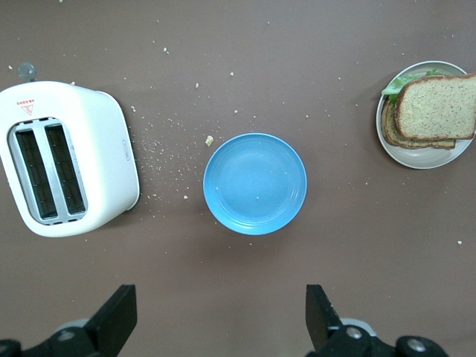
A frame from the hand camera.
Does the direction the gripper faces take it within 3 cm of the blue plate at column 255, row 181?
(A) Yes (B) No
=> (B) No
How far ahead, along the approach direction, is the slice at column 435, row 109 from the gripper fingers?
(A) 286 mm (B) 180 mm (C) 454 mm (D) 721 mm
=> (A) 286 mm
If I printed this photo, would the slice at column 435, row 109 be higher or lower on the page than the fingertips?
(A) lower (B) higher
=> (B) higher
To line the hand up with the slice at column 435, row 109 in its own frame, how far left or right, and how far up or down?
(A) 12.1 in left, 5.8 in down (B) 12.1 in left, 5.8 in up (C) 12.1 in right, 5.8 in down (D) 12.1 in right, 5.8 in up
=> (D) 12.1 in right, 5.8 in up
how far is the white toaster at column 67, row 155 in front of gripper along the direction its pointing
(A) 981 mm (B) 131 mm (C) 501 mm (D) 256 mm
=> (D) 256 mm
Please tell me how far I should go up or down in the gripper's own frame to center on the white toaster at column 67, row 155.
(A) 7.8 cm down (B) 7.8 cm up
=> (B) 7.8 cm up
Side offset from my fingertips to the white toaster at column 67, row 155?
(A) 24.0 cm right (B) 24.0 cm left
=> (B) 24.0 cm left
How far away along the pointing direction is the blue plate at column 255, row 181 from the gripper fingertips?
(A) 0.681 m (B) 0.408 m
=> (B) 0.408 m
